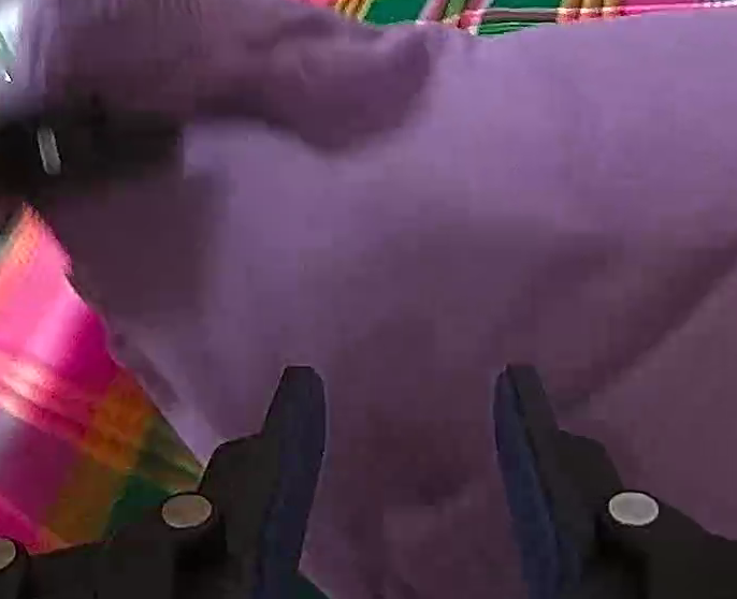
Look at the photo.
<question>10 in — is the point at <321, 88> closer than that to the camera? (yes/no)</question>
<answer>yes</answer>
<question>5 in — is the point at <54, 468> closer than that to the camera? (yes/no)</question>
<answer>no</answer>
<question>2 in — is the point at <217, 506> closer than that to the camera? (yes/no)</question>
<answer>no</answer>
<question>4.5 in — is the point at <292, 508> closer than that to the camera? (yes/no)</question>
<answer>yes</answer>
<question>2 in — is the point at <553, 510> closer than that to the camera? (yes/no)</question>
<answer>no</answer>
